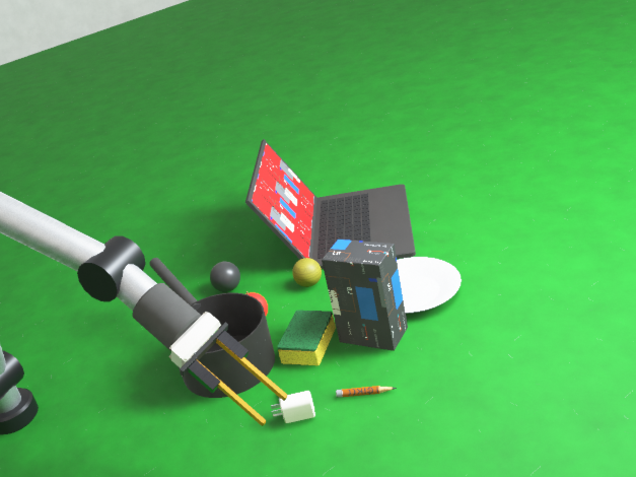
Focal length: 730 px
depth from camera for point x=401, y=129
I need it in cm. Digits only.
205
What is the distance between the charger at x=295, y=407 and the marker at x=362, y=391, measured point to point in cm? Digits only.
11
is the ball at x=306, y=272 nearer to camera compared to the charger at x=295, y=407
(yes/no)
no
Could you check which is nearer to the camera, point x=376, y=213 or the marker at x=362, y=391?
marker at x=362, y=391
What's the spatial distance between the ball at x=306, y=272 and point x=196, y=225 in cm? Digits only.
47
